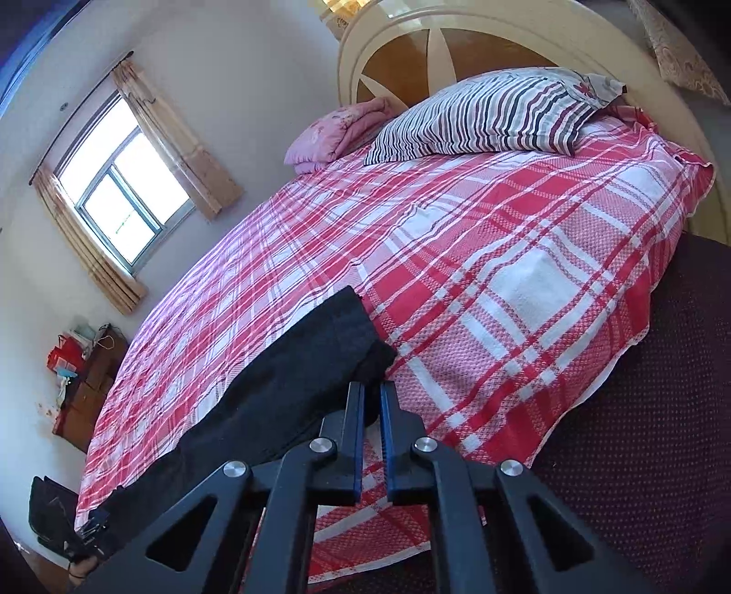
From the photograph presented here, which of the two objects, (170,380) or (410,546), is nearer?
(410,546)

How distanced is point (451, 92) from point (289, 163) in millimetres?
1151

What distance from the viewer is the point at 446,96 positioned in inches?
17.38

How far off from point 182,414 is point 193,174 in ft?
7.023

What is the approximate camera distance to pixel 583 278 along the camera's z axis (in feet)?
0.398

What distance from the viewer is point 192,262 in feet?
6.996

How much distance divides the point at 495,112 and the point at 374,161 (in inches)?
17.08

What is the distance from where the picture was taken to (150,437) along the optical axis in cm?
37.2

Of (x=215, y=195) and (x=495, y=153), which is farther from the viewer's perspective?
(x=215, y=195)

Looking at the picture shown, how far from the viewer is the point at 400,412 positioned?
0.099m

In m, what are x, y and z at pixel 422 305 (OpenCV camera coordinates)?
(0.035, -0.006, 0.176)

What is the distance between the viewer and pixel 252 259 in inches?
26.65

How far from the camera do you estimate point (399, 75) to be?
78.6 cm

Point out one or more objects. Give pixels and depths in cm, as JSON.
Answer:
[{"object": "striped pillow", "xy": [494, 114], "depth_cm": 31.0}, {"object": "pants", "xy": [283, 389], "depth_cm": 18.7}, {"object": "folded pink blanket", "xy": [338, 133], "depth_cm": 95.8}]

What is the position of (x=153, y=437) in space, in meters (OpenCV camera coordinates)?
(-0.390, 0.225, 0.361)

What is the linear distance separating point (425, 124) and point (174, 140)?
216.7 centimetres

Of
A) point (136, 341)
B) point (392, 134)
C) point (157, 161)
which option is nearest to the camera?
point (392, 134)

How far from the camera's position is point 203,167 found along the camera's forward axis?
172.5cm
